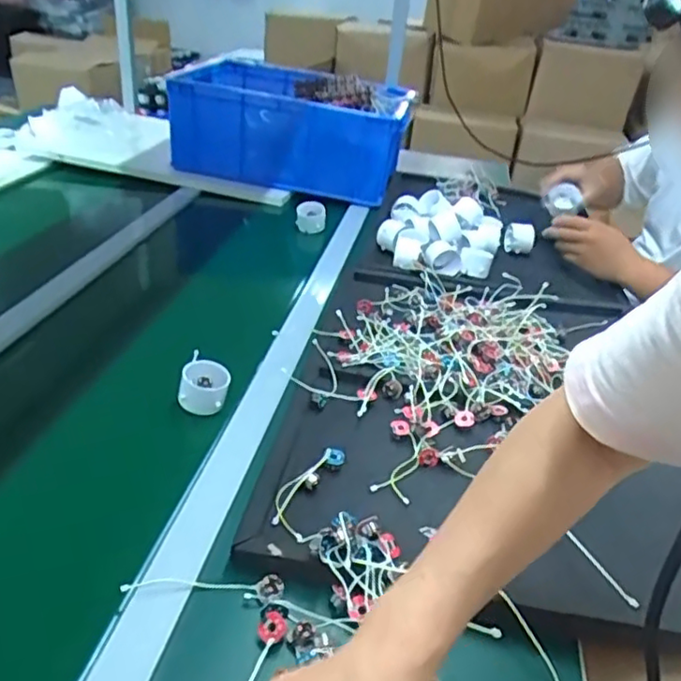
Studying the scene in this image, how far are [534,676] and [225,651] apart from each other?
8.69 inches

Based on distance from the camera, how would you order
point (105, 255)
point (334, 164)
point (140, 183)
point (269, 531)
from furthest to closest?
point (140, 183) → point (334, 164) → point (105, 255) → point (269, 531)

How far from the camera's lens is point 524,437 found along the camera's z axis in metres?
0.386

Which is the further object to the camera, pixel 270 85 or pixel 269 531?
pixel 270 85

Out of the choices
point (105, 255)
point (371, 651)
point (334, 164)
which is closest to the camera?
point (371, 651)

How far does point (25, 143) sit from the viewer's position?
1.487 meters

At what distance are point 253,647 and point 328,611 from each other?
6.3cm

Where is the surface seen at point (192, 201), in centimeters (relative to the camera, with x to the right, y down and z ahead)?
(-30.4, -28.5, 128.6)

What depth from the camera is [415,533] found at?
54.8 centimetres

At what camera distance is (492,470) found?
38.4cm

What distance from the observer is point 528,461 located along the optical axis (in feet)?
1.207

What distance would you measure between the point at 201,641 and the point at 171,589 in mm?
48

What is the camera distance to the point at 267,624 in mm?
456

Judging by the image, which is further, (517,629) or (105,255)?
(105,255)

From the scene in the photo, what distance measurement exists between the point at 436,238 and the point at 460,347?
0.308 m

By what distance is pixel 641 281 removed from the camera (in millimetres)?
1044

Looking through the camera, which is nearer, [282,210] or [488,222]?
[488,222]

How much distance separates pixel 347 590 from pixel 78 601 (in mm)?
329

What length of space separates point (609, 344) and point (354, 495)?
0.319 m

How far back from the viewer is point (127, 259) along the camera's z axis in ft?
3.545

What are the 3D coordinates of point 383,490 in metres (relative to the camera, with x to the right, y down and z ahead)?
(0.040, 0.139, 0.584)

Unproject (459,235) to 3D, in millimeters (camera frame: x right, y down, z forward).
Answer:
(199, -176, 1050)

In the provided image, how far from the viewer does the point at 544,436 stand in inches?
14.73
